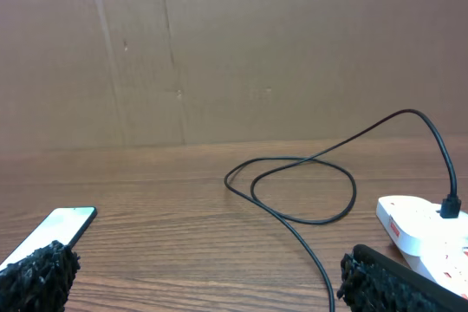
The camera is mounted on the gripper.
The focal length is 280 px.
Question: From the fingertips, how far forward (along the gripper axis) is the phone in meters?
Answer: 0.250

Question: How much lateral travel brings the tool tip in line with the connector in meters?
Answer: 0.226 to the right

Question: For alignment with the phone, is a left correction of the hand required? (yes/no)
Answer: yes

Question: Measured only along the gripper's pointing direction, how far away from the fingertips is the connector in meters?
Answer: 0.152

